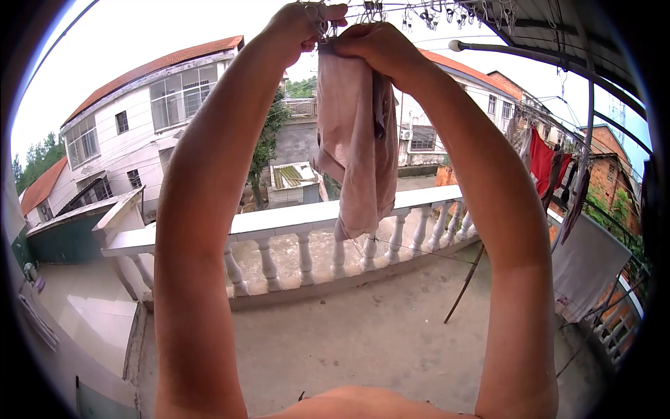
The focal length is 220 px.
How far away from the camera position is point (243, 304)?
4.912 feet

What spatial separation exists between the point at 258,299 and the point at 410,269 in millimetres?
1412

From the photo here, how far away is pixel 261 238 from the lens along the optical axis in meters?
1.271

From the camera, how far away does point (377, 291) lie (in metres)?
1.740

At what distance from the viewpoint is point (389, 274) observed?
1.850 m

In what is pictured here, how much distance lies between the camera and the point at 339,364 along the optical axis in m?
1.183

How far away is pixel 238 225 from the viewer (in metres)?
1.210

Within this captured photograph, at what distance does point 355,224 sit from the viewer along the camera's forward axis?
0.951 feet

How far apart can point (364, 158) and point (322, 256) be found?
6135 mm

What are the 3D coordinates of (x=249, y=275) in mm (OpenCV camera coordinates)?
(-2352, 1898, 5619)

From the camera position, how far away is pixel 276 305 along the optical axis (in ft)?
5.152

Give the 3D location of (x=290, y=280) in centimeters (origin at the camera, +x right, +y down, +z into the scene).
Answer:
(-31.7, 55.0, 157.4)

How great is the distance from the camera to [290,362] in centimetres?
116.5

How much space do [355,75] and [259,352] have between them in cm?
163.7

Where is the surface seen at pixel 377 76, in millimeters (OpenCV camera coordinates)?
(54, -154, 213)
